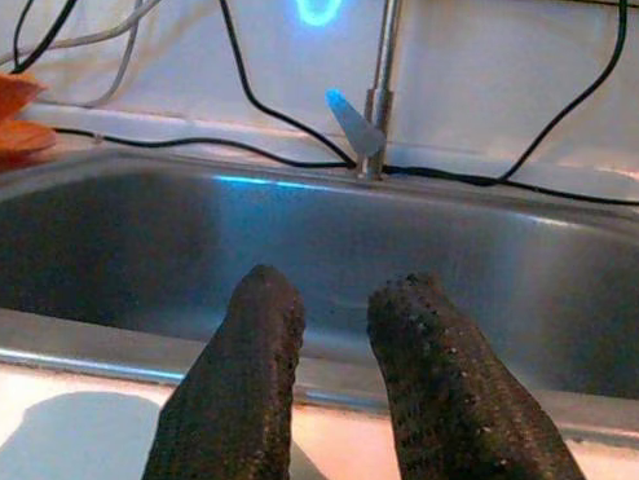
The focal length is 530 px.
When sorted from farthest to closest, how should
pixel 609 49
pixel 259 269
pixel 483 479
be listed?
pixel 609 49 → pixel 259 269 → pixel 483 479

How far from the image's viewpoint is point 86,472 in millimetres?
101

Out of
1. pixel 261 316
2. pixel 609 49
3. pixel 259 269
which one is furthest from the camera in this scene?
pixel 609 49

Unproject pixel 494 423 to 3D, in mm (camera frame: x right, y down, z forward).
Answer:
(22, 23, 63)

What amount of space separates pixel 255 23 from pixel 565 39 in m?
0.314

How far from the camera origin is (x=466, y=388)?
0.224 feet

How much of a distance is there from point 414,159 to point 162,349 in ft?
1.507

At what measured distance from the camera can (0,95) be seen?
0.359 metres

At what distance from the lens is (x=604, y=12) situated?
0.521 meters

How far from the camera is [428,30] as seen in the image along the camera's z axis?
0.536 metres

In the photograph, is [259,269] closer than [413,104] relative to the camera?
Yes

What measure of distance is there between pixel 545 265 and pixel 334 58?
0.952 feet

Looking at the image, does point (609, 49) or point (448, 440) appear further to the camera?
point (609, 49)

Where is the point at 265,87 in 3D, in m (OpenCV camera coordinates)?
(-0.057, -0.162, 0.553)

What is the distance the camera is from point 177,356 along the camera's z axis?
14.2 centimetres

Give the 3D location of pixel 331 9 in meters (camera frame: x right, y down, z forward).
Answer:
(0.012, -0.232, 0.529)

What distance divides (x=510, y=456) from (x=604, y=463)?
0.271ft

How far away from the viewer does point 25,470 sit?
10.0cm

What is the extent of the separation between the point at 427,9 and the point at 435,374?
1.727 ft

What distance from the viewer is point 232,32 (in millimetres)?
480

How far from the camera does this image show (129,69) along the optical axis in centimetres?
55.3

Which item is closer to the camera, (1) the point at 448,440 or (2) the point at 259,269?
(1) the point at 448,440

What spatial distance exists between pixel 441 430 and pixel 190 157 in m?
0.474
